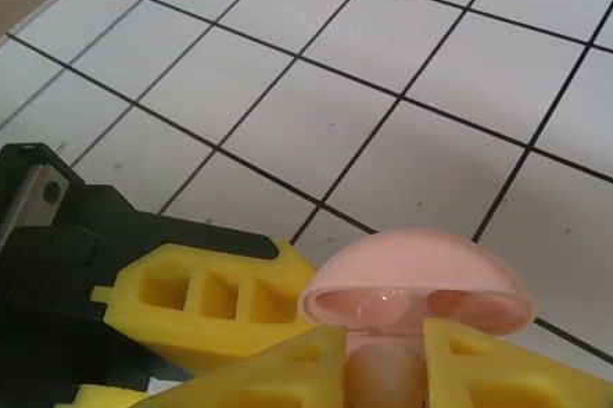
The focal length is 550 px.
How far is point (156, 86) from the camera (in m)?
0.46
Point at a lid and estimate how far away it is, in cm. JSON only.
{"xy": [389, 281], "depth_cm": 10.5}
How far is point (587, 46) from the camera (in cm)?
39.3
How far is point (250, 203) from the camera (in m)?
0.37
